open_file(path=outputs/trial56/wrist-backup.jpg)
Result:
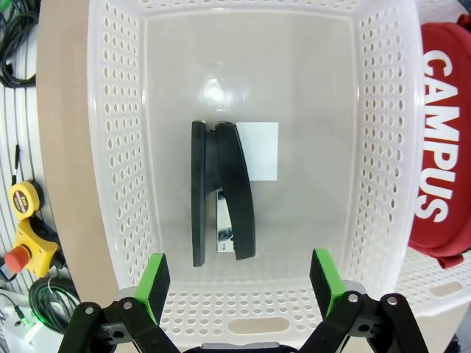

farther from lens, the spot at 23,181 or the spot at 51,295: The spot at 51,295
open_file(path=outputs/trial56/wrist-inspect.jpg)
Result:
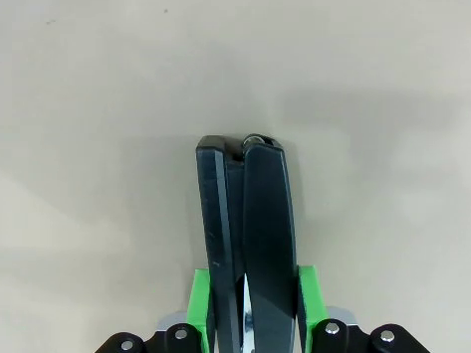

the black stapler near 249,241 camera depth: 13 centimeters
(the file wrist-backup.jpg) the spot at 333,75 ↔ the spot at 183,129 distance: 14 centimeters
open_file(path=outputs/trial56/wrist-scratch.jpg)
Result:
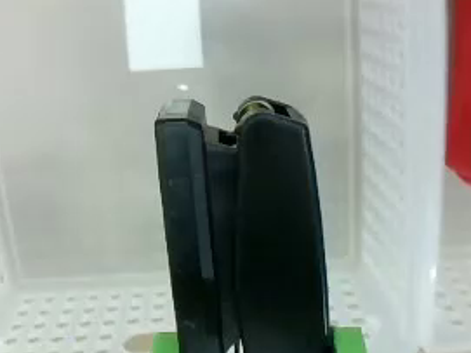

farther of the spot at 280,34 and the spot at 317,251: The spot at 280,34
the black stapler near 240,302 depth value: 13 centimeters
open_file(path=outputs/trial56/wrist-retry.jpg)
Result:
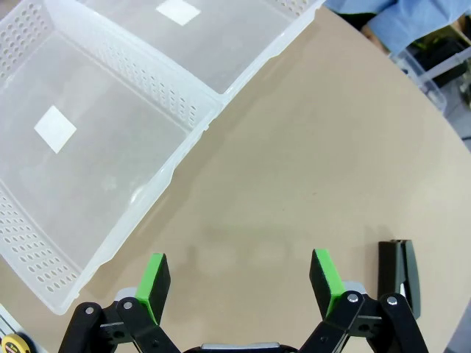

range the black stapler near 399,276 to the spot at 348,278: 6 centimeters
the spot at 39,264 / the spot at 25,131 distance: 16 centimeters
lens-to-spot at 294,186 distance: 28 centimeters
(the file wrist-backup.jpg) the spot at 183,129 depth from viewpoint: 22 centimeters
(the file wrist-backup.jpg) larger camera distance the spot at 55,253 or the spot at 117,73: The spot at 55,253
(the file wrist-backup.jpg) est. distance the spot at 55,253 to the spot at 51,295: 12 centimeters
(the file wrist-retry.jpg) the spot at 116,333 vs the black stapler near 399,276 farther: The black stapler near 399,276
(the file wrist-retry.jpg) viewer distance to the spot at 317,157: 29 centimeters
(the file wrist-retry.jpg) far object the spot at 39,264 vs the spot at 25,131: The spot at 25,131
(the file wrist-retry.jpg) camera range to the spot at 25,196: 23 centimeters
